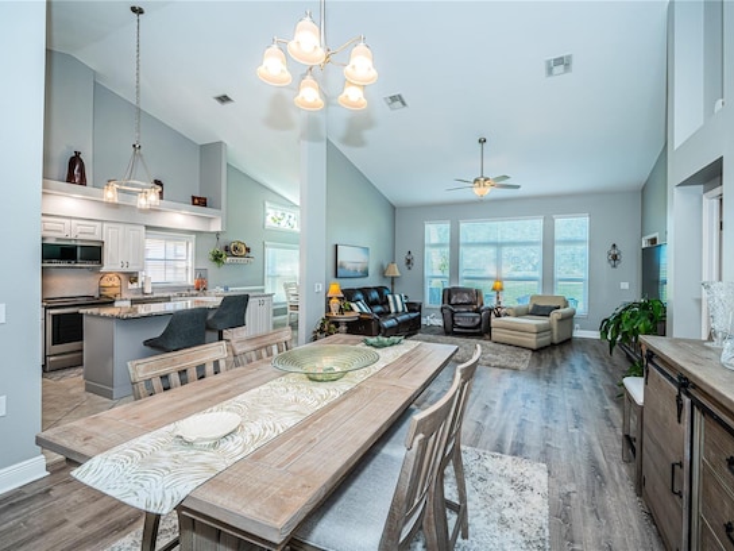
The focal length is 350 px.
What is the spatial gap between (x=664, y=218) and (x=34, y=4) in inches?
267

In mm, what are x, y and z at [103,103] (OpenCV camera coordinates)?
(-3959, -2599, 5524)

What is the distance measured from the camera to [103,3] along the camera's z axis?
382 cm

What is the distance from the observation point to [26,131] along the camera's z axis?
7.54 ft

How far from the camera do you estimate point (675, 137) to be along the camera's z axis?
2.51 metres

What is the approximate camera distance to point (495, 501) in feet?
6.36

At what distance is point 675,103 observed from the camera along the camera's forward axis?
252 centimetres

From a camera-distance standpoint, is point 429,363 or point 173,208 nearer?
point 429,363

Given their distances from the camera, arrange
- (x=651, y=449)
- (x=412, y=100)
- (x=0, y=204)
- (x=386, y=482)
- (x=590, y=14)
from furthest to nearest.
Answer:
(x=412, y=100) > (x=590, y=14) > (x=0, y=204) > (x=651, y=449) > (x=386, y=482)

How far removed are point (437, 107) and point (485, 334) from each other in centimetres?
429

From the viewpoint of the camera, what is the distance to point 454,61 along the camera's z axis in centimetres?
386

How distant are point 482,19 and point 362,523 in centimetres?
407

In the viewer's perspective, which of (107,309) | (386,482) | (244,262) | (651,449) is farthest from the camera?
(244,262)

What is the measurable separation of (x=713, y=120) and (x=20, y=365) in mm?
4455

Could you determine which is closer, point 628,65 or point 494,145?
point 628,65

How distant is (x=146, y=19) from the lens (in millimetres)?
4032

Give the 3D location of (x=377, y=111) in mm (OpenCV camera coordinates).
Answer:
(168, -2390, 5067)

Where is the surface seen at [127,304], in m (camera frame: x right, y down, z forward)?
(-3.03, 0.37, 4.64)

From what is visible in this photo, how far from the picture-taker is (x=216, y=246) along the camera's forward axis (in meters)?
7.01

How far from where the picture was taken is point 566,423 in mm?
2933

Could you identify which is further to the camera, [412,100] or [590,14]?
[412,100]

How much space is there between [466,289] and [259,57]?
5482mm

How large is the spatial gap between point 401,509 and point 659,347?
4.78 feet
